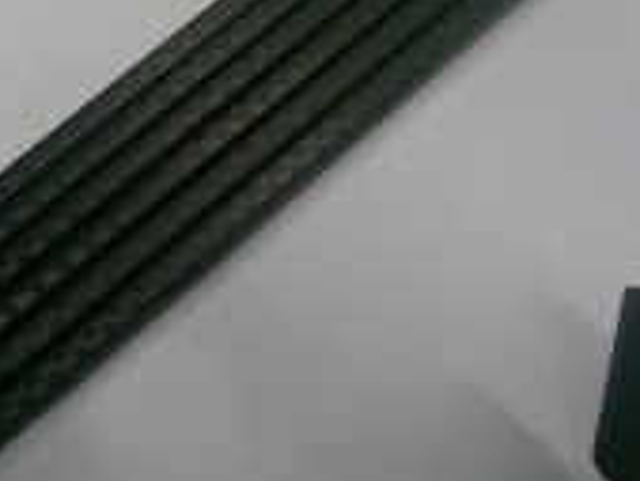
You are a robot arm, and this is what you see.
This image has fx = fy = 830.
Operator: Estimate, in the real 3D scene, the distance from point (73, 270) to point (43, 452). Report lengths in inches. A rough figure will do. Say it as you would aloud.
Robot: One inch.
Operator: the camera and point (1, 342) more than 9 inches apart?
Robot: No.
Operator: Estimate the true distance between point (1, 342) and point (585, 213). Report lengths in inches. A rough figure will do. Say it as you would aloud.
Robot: Four inches.
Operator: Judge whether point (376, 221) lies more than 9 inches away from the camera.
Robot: No.
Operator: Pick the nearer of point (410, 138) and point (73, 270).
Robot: Point (73, 270).
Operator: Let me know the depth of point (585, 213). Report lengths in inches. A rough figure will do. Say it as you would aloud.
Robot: Five inches.
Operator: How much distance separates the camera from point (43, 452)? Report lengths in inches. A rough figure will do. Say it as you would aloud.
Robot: Four inches.
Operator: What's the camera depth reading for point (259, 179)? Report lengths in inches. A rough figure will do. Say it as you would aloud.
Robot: Five inches.
